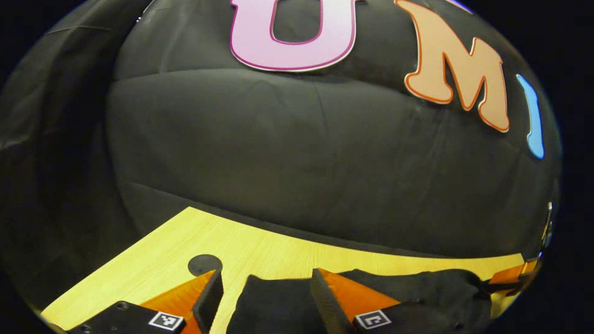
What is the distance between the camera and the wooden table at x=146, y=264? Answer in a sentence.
I'd estimate 0.168 m.
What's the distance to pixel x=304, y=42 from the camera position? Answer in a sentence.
That's 0.281 m.
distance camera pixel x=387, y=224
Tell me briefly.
Depth: 0.335 m.
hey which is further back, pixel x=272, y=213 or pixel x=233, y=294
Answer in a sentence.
The more distant is pixel x=272, y=213.
